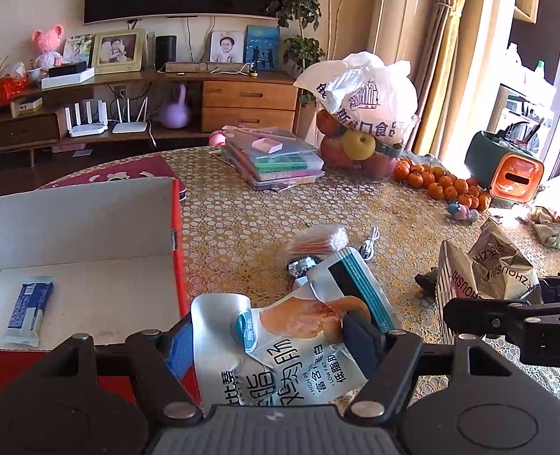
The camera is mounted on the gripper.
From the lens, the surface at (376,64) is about 54.7 centimeters away.
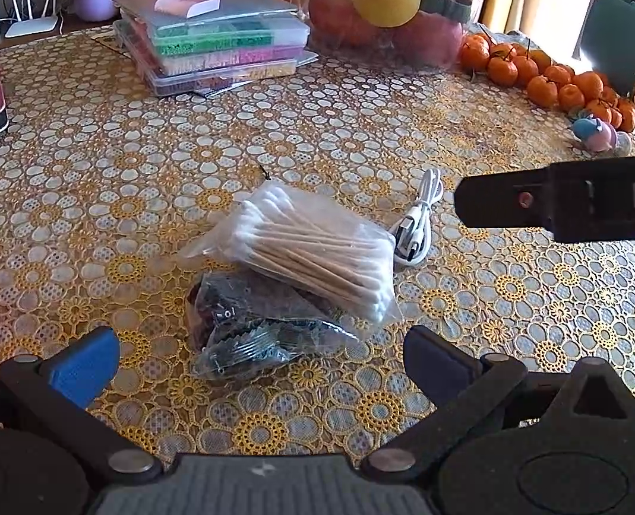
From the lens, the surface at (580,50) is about 52.5 centimeters away.
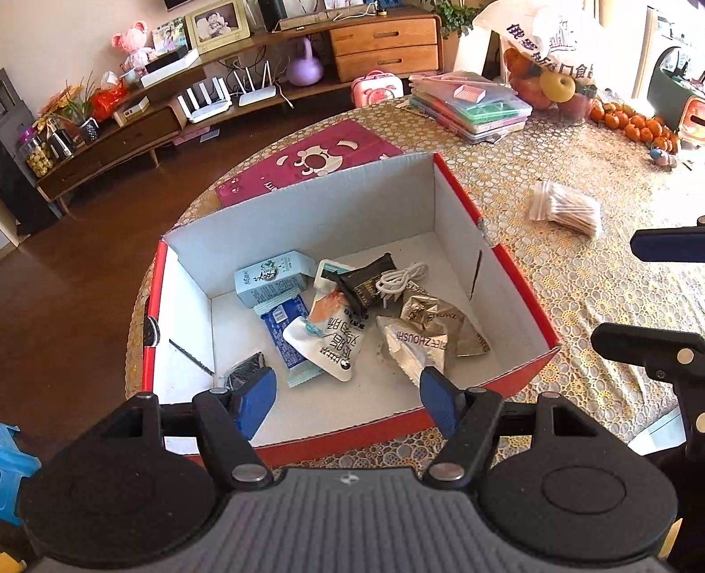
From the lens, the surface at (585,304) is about 29.4 centimeters away.
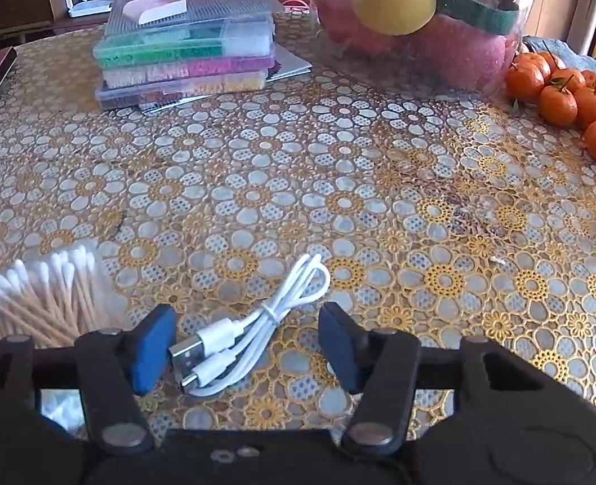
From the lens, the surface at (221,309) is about 17.6 centimeters away.
